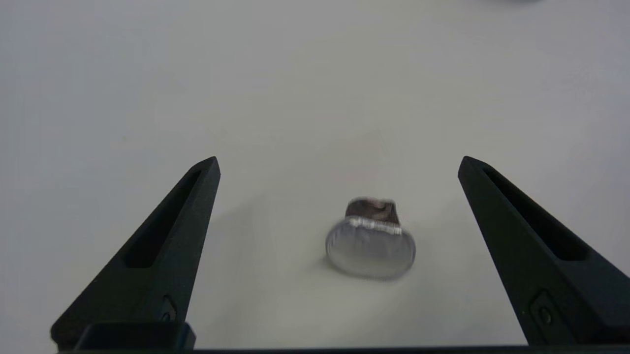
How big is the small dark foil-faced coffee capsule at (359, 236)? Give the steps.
Physical span ≈ 3.3 cm
Endpoints: (328, 233), (414, 243)
Span in pixels = sqrt((414 - 328)^2 + (243 - 233)^2) = 87 px
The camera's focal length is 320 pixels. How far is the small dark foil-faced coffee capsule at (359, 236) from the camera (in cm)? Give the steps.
Depth = focal length * physical span / span in pixels = 320 * 3.3 / 87 = 12.1 cm
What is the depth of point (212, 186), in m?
0.111
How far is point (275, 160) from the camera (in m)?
0.171
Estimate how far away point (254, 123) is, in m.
0.182
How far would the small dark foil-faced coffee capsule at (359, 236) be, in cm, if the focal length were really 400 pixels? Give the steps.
Depth = focal length * physical span / span in pixels = 400 * 3.3 / 87 = 15.2 cm
